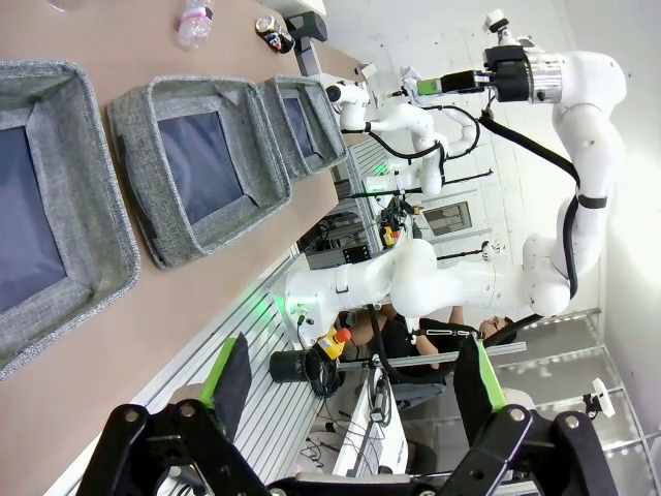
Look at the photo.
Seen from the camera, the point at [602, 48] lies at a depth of 210 cm.
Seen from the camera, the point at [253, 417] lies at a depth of 77 cm.
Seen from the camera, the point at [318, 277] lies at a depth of 97 cm.
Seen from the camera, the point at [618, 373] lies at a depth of 286 cm.
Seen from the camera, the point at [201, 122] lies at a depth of 55 cm.
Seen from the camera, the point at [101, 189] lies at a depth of 30 cm.
